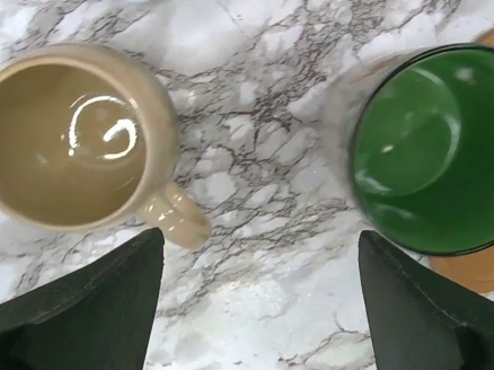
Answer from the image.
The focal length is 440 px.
Prompt: If you faced the camera, which of your ears, right or left, would be farther from the beige mug at (71, 130)?
Response: Left.

Prompt: Mirror this picture across its vertical midline: is the beige mug at (71, 130) now left or right of centre?
Response: Right.

